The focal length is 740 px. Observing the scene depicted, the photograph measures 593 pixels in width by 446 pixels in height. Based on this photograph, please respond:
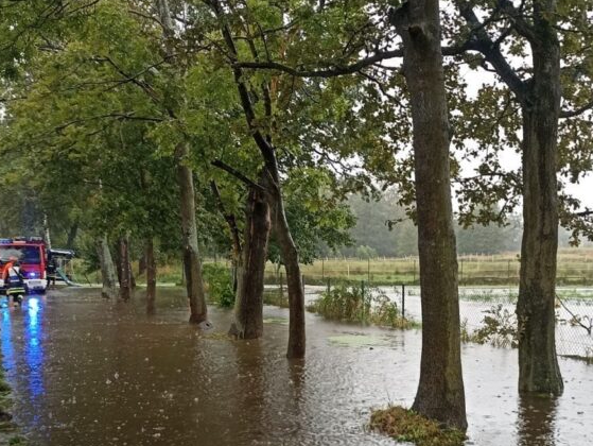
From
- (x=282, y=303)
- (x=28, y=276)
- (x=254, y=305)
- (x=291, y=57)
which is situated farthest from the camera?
(x=28, y=276)

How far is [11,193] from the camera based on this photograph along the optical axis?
45011mm

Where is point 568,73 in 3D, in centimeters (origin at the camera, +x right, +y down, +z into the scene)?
(419, -230, 1130)

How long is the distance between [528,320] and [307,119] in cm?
622

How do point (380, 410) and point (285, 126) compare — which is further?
point (285, 126)

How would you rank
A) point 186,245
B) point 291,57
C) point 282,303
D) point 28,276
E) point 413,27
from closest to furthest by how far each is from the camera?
point 413,27
point 291,57
point 186,245
point 282,303
point 28,276

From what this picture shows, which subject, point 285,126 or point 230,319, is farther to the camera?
point 230,319

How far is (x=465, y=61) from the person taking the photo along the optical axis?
11746 mm

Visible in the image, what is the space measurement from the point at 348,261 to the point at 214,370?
55.5m

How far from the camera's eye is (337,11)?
10.5 m

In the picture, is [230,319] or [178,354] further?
[230,319]

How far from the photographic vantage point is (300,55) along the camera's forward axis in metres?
11.1

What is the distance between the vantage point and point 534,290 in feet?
35.3

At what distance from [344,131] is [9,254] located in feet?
97.1

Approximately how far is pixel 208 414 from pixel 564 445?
435cm

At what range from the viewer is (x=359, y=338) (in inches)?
703

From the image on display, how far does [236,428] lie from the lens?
852cm

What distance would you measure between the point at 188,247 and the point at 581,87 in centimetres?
1185

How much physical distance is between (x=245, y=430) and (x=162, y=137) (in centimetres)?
897

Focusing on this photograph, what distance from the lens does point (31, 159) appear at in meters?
23.7

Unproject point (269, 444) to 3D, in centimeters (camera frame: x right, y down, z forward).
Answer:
(-29, 236, 777)

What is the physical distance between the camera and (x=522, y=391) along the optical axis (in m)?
10.5

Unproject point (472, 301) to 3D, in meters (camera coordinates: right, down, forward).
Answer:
(7.63, 3.36, 31.32)
